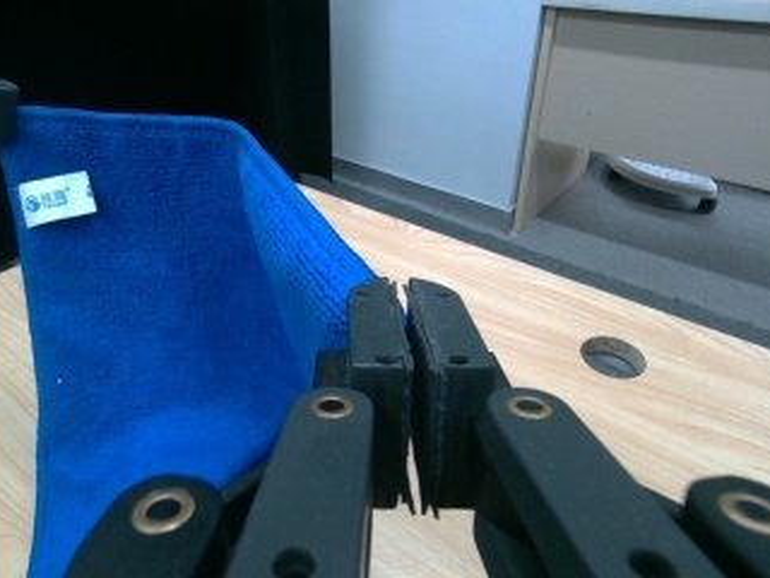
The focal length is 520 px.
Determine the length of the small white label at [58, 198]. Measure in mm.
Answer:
33
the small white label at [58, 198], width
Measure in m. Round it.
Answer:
0.02
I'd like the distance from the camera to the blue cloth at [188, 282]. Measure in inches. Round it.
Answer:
11
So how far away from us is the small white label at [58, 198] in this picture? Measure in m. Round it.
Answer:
0.25
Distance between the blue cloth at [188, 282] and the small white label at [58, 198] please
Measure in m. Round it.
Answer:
0.07
